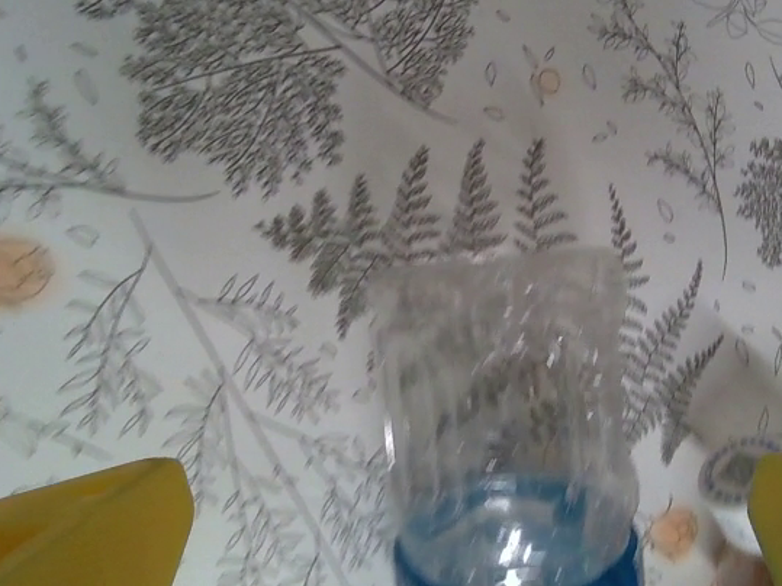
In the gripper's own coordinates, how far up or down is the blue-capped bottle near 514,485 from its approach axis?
3.2 centimetres down
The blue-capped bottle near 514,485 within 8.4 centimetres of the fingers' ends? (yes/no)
yes
